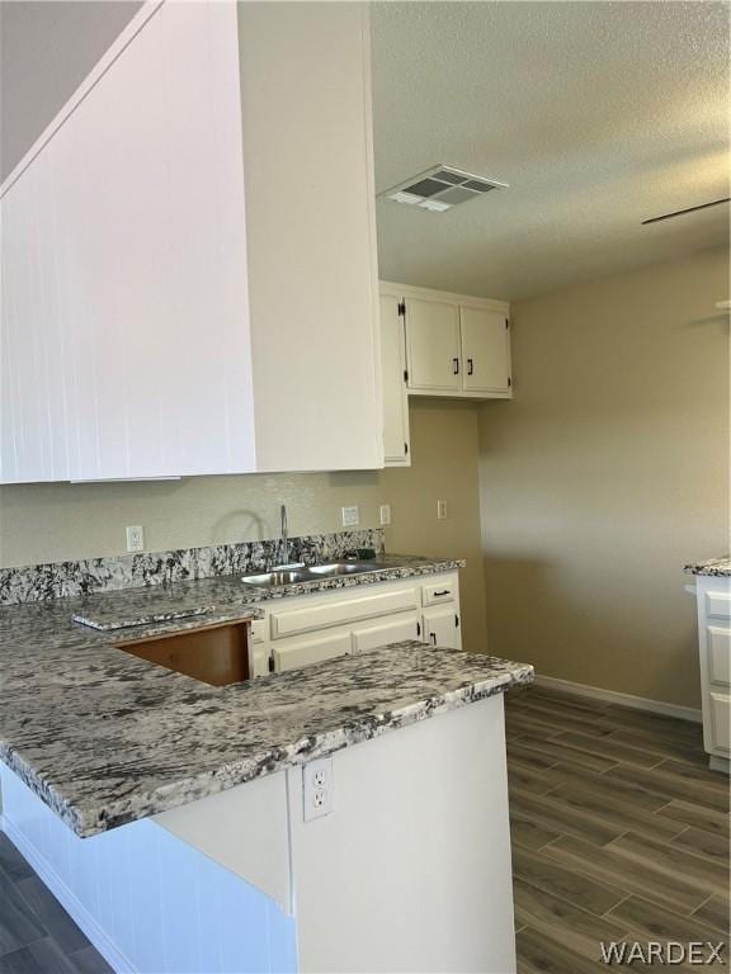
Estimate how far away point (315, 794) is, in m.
1.142
